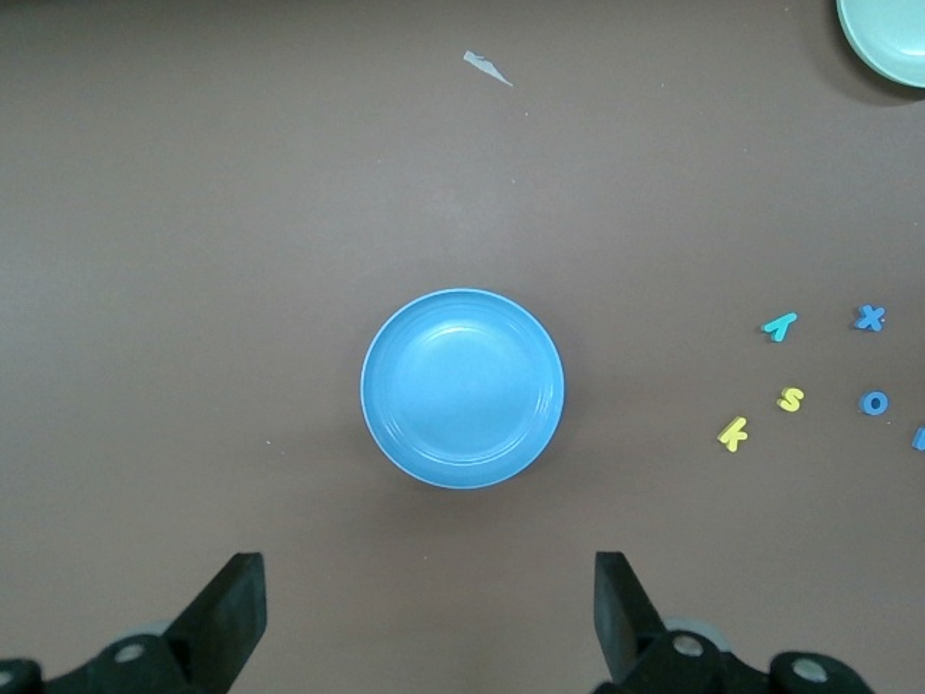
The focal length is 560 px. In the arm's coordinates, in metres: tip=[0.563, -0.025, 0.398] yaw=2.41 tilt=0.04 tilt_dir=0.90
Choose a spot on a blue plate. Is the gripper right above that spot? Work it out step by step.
Blue plate: pixel (464, 382)
Spot straight below the gripper: (455, 363)
Error right in the image ~ 0.007 m
Error up in the image ~ -0.019 m
Image right, in the arm's axes = (cos(yaw), sin(yaw)) = (cos(2.41), sin(2.41)) = (-0.744, 0.668)
Image up, in the arm's axes = (-sin(yaw), cos(yaw)) = (-0.668, -0.744)
Move = error right * image right + error up * image up = 0.007 * (-0.744, 0.668) + (-0.019) * (-0.668, -0.744) = (0.007, 0.019) m
Target = tip + move = (0.563, -0.025) + (0.007, 0.019) = (0.570, -0.006) m
Length of the move = sqrt(0.007**2 + 0.019**2) = 0.02025 m
Lined up (within 0.02 m)? 0.02025 >= 0.02, so no
